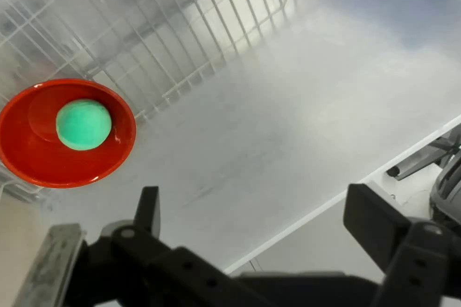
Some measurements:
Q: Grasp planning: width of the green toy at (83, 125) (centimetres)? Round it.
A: 6 centimetres.
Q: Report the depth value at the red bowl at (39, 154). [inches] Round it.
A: 17 inches.
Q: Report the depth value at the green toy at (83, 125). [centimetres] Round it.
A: 40 centimetres.
